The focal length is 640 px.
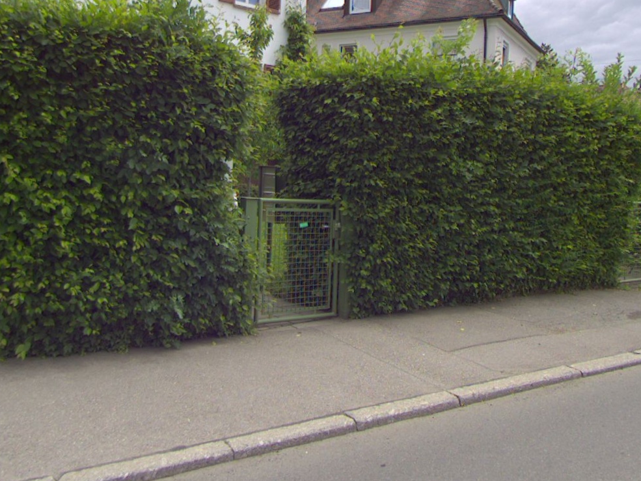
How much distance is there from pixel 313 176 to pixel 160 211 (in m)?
2.07

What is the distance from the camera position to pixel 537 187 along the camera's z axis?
7981 millimetres

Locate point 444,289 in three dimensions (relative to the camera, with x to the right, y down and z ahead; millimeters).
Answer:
(1396, 537, 7615)

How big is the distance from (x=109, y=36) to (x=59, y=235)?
1508 mm

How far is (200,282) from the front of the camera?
546 cm

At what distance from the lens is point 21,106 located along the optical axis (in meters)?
4.38

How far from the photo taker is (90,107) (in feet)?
15.1

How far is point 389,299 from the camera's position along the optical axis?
7.02 meters

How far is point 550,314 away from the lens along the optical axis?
7.34m

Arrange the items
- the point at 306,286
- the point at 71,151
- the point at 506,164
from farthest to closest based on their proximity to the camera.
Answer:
1. the point at 506,164
2. the point at 306,286
3. the point at 71,151

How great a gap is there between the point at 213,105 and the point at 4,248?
78.0 inches

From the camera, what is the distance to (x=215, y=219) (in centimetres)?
541

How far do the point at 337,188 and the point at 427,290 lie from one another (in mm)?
1587

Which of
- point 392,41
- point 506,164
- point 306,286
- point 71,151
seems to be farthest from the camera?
point 506,164

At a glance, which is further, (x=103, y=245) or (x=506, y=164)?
(x=506, y=164)

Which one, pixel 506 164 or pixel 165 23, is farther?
pixel 506 164

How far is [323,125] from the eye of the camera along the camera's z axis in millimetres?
6714

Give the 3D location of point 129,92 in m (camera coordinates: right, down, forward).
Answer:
(-1.48, -1.10, 4.80)

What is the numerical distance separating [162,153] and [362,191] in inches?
89.9

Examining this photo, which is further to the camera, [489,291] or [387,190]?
[489,291]

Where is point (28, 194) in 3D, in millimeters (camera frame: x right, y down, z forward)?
(-2144, -318, 4515)

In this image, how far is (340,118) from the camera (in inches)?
253

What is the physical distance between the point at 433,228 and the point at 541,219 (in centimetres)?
196
